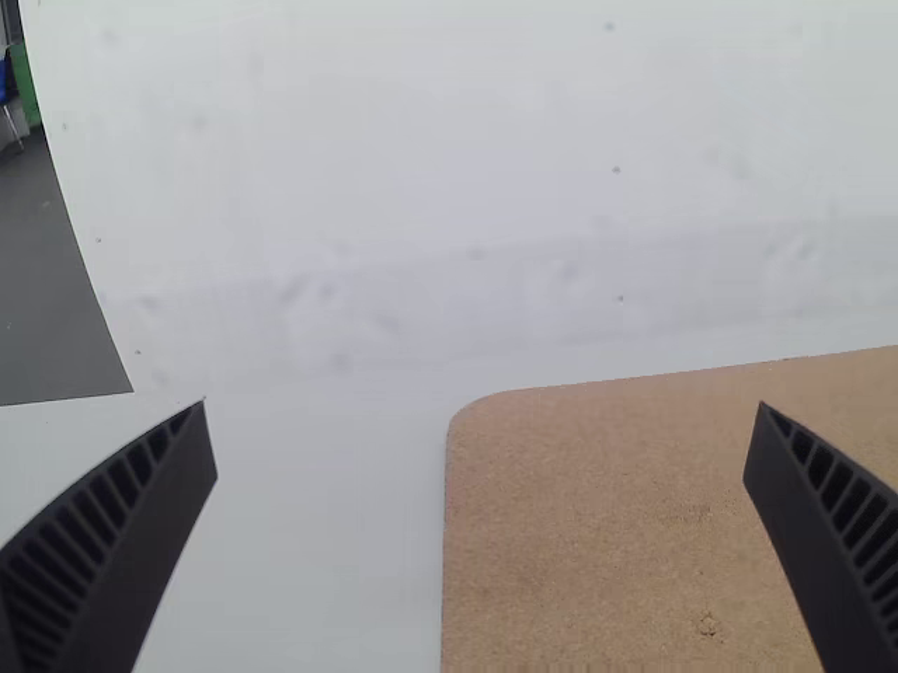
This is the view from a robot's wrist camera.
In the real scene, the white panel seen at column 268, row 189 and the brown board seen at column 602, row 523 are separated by 51.0 cm, point to point.
